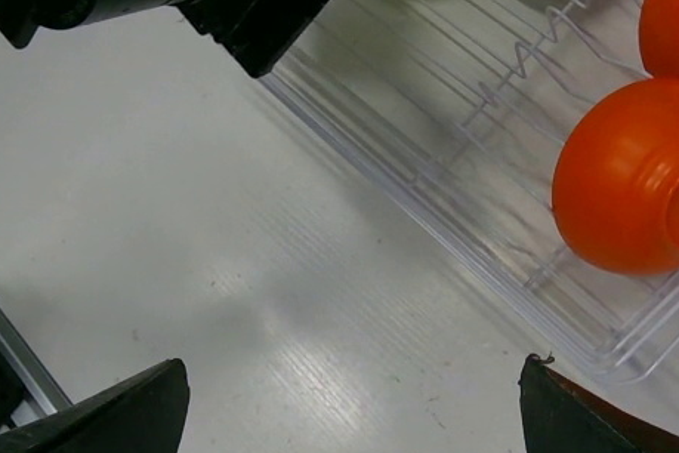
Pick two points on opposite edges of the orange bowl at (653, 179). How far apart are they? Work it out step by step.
Real size ≈ 10.2 cm
Opposite edges: (654, 79), (654, 271)
Apparent size = 271 − 79 = 192 px
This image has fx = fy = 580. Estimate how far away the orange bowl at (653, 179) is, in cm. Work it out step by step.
Depth = focal length × real size / apparent size = 580 × 10.2 / 192 = 30.8 cm
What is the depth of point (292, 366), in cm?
44.8
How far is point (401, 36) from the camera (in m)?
0.45
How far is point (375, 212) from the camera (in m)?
0.44
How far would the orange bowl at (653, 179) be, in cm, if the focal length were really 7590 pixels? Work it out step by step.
Depth = focal length × real size / apparent size = 7590 × 10.2 / 192 = 403.2 cm
